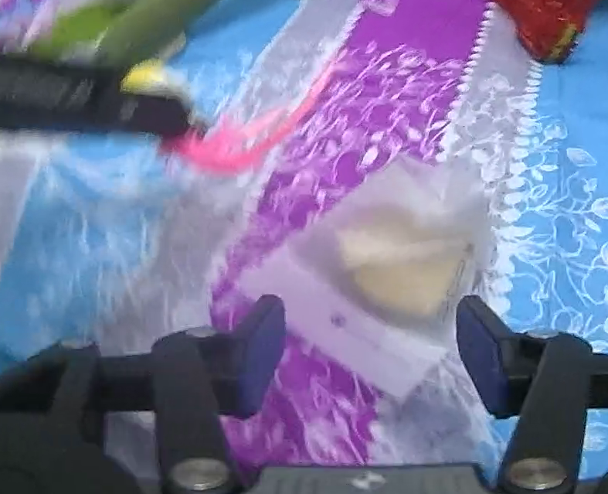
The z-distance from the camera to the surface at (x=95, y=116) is 0.149 metres.
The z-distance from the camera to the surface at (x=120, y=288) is 0.243 metres.
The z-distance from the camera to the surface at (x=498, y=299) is 0.214 metres.
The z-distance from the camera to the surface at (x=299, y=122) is 0.296 metres.
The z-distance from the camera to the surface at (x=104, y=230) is 0.263 metres.
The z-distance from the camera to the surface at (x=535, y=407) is 0.071 metres.
